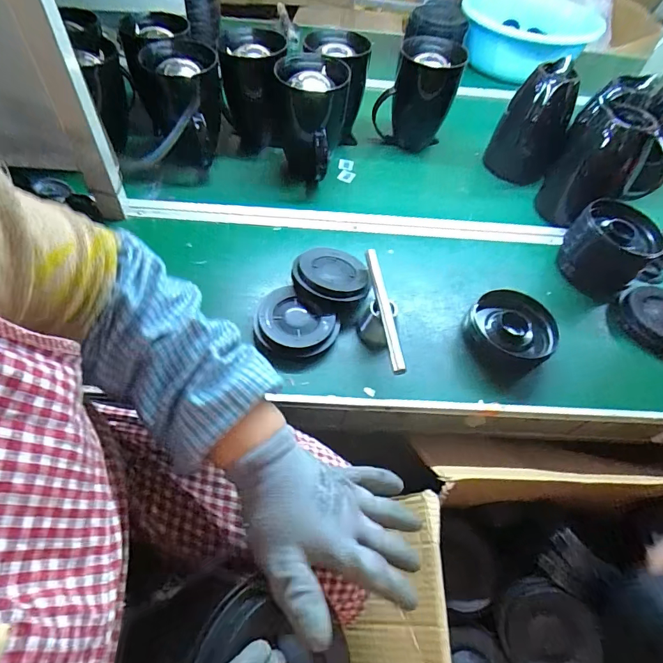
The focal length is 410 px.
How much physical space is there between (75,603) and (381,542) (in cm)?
21.1

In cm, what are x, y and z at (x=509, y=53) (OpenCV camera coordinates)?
(49.8, -78.5, 114.5)

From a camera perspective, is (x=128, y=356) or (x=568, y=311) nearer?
(x=128, y=356)

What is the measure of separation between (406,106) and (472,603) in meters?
0.923

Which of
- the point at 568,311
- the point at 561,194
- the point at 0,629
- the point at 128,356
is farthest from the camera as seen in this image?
the point at 561,194

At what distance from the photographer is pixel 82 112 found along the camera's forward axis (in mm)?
541

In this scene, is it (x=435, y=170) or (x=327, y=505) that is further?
(x=435, y=170)

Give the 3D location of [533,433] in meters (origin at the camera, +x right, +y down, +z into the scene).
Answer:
(0.342, 0.170, 0.728)

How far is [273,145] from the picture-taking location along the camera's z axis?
0.881 metres

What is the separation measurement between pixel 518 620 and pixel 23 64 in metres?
0.960

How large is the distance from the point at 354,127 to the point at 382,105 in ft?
0.266

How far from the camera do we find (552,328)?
0.591 metres

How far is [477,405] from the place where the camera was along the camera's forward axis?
574mm

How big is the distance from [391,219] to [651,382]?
49.1 centimetres

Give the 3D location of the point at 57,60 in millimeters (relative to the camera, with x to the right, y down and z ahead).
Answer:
(-344, -339, 489)

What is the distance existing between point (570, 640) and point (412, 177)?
826 mm

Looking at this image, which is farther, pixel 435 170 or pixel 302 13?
pixel 302 13

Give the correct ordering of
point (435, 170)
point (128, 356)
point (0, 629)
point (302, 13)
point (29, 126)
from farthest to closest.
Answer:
1. point (302, 13)
2. point (435, 170)
3. point (29, 126)
4. point (128, 356)
5. point (0, 629)

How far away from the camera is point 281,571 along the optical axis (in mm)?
275

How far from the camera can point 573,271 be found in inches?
29.97

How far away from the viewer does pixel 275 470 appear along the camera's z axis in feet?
0.990

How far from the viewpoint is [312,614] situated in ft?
0.866

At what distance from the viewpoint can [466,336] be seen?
2.123 feet
